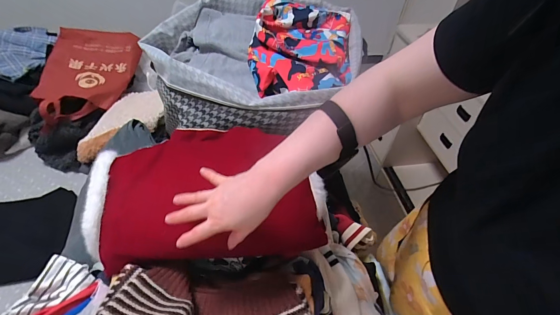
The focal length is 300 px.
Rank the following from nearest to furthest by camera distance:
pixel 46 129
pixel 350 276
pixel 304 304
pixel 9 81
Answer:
pixel 304 304 → pixel 350 276 → pixel 46 129 → pixel 9 81

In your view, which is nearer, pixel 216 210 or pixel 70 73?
pixel 216 210

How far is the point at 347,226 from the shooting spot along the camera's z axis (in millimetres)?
774

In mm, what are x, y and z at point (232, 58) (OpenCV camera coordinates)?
(-129, -270, 823)

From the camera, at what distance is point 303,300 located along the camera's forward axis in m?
0.50

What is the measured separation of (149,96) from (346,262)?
37.01 inches

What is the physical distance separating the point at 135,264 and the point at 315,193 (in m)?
0.33

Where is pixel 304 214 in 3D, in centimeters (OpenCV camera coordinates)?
(4.3, 10.0, 53.5)

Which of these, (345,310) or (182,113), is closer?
(345,310)

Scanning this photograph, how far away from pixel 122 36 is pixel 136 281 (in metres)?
1.15

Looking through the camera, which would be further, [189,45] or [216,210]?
[189,45]

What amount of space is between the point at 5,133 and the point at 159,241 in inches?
40.90

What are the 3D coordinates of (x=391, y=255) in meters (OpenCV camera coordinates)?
(0.315, 0.277, 0.853)

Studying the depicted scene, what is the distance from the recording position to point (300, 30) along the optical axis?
815 mm

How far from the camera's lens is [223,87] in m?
0.64

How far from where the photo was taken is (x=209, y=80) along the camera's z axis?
63.7 centimetres

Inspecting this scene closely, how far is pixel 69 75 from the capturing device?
1152 millimetres

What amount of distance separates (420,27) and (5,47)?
71.35 inches

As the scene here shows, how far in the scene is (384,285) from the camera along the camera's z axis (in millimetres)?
725

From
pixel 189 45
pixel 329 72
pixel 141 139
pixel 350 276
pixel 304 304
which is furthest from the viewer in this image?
pixel 141 139

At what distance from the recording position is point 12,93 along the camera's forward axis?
116.6 cm

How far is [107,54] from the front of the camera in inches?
48.60

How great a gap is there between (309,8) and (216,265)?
0.70m
